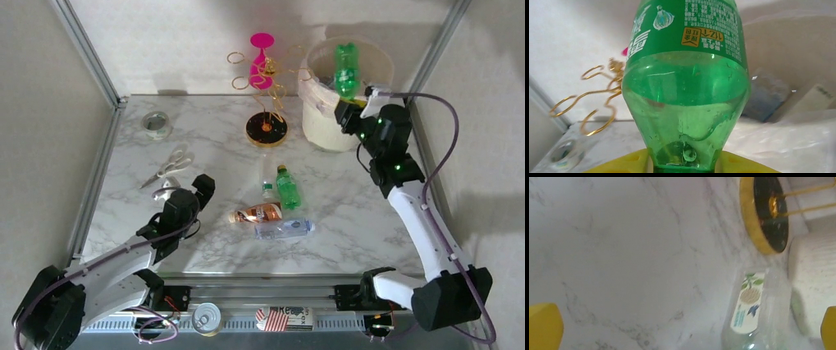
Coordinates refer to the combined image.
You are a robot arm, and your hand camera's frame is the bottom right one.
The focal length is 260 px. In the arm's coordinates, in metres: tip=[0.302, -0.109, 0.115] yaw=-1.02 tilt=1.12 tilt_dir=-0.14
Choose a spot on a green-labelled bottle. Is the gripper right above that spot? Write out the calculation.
Green-labelled bottle: at (756, 345)
Where the gripper would land: (553, 310)
Error right in the picture ≈ 0.186 m
Error up in the picture ≈ -0.034 m
Picture right, in the arm's axes = (cos(yaw), sin(yaw)) = (cos(-1.02), sin(-1.02)) = (0.523, -0.852)
Picture up, in the arm's axes = (-sin(yaw), cos(yaw)) = (0.852, 0.523)
Move = error right × picture right + error up × picture up = 0.186 × (0.523, -0.852) + (-0.034) × (0.852, 0.523) = (0.068, -0.176) m
Target = tip + move = (0.302, -0.109) + (0.068, -0.176) = (0.370, -0.285) m
Distance to move = √(0.068² + (-0.176)²) = 0.189 m
Lined up (within 0.02 m)? 0.189 ≥ 0.02, so no
